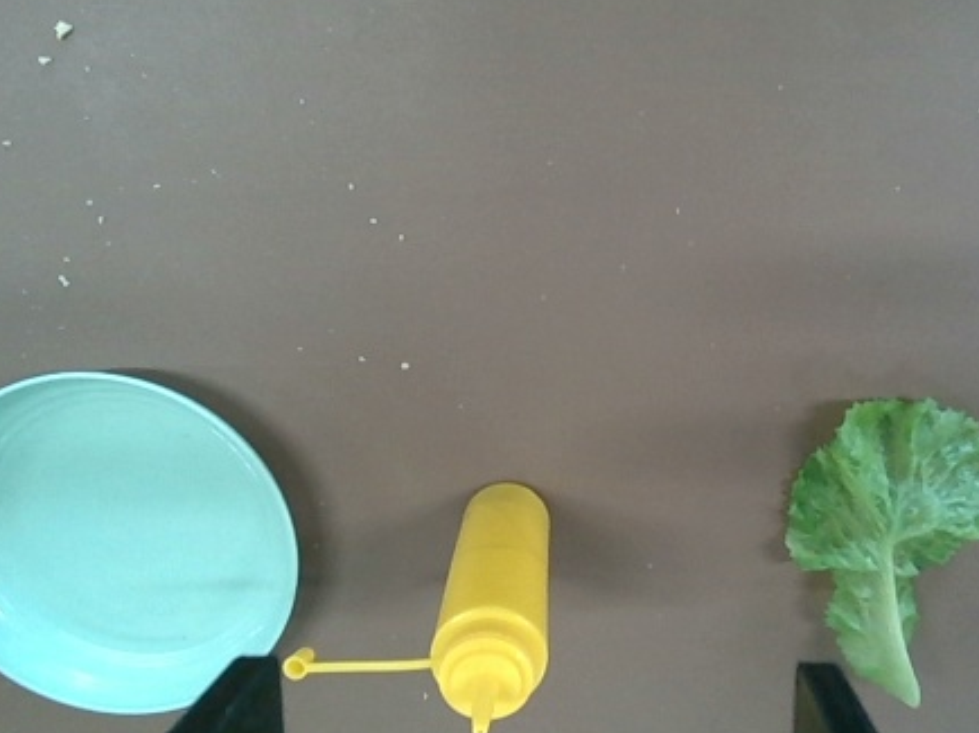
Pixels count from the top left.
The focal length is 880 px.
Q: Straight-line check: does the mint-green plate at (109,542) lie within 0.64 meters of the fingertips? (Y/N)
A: Y
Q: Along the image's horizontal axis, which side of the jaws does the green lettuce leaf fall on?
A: right
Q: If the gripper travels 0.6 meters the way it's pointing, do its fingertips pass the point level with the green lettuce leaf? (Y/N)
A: Y
